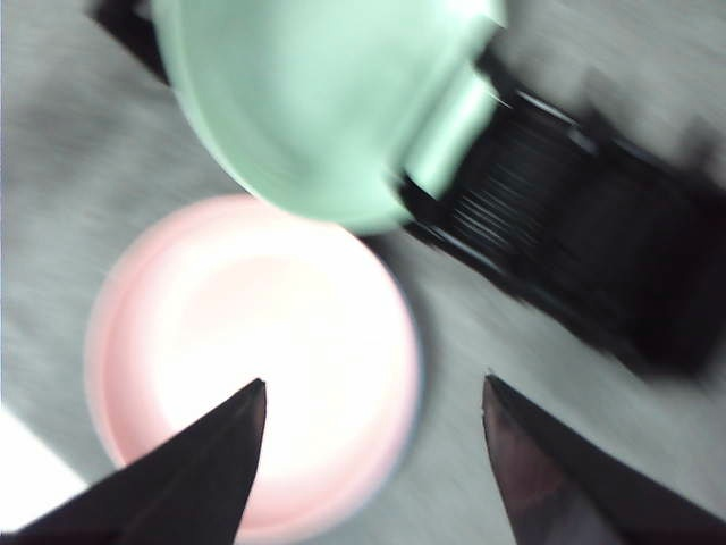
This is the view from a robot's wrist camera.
Move the pink plate seen at <235, 292>, not the camera: which way, horizontally, gets it centred in the image? right
Would the gripper fingertips overshoot the pink plate seen at <235, 292> given a forward move of 400 mm? (yes/no) yes
After the gripper moves 300 mm in its pointing direction, are the fingertips beyond the point level with the green plate seen at <313, 97>? (yes/no) yes
If the green plate seen at <313, 97> moves right, does it get farther from the gripper? (yes/no) no
As seen in the frame, should the green plate seen at <313, 97> be carried up or down to reach the pink plate seen at <235, 292>? down
